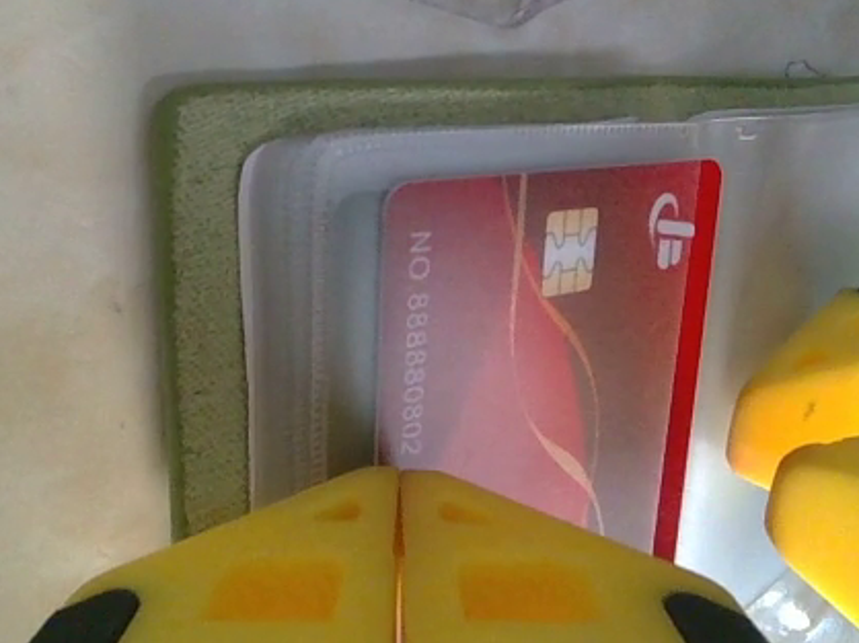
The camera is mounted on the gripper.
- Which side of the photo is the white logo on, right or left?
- Right.
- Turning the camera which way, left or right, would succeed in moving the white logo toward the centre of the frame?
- Right.
